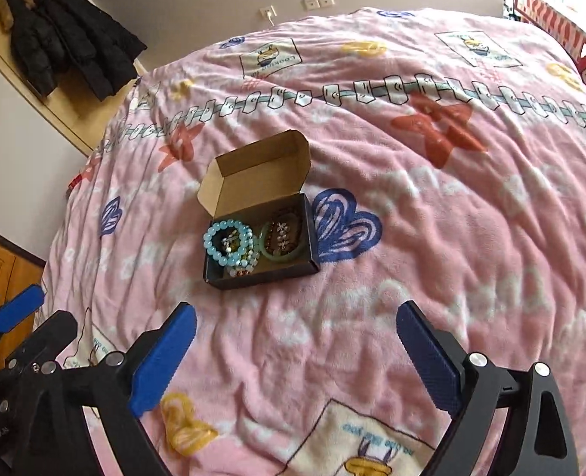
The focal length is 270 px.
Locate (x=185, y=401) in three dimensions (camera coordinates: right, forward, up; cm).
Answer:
(-14.5, 28.8, -22.2)

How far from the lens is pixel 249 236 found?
14.87 inches

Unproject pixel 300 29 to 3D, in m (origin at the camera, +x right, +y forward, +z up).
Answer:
(0.023, 0.628, 0.637)

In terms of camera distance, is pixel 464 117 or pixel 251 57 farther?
pixel 251 57

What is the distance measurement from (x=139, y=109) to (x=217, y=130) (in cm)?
52.6

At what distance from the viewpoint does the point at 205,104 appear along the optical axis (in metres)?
0.584

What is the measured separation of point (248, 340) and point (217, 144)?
0.379m

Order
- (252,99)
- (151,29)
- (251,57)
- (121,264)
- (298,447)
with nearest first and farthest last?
(298,447) → (121,264) → (252,99) → (251,57) → (151,29)

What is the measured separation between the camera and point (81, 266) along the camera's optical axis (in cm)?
51.0

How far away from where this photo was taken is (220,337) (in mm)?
331

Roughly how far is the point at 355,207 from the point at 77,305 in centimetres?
64.4

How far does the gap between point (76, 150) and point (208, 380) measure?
1.888m

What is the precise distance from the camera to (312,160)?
1.285ft

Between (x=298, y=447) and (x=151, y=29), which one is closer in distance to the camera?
(x=298, y=447)

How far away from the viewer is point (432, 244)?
0.285 m

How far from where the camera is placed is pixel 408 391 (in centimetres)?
23.5

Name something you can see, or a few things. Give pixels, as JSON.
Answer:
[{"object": "light-blue bead bracelet", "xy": [226, 239]}, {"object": "green bangle", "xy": [285, 253]}]

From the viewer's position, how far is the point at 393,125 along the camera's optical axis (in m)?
0.376
